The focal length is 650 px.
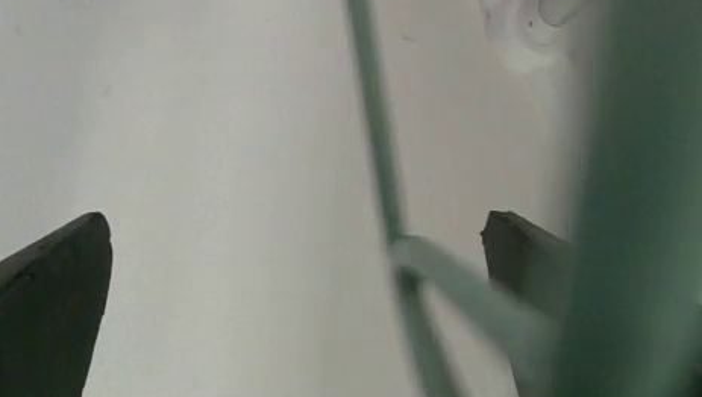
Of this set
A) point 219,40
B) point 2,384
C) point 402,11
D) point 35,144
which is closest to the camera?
point 2,384

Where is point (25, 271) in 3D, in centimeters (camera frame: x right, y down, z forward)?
(-5.3, 1.2, 10.3)

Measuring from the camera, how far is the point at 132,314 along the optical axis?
15.72 inches

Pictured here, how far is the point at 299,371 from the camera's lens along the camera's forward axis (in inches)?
16.56

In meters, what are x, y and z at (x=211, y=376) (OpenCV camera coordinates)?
(-0.087, 0.109, 0.406)

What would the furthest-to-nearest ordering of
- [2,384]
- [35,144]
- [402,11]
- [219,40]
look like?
[402,11]
[219,40]
[35,144]
[2,384]

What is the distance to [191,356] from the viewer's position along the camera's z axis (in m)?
0.404

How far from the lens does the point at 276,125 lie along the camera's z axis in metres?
0.445

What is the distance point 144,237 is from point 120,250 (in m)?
0.017

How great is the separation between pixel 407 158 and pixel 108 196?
8.07 inches

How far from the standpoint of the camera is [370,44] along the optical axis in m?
0.471

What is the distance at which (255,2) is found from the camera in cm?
45.7

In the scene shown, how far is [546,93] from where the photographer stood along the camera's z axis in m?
0.500

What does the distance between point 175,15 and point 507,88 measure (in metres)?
0.252

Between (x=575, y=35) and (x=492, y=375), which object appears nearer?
(x=492, y=375)

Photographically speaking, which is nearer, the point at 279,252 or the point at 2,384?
the point at 2,384

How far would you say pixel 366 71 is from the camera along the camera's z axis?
1.536ft

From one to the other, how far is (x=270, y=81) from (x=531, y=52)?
0.195 m

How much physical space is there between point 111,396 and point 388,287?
0.188m

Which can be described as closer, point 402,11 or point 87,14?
point 87,14

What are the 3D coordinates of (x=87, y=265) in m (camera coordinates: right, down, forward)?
(-0.054, 0.014, 0.131)

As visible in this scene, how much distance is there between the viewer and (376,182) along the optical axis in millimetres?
453

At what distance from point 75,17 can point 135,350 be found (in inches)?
8.79
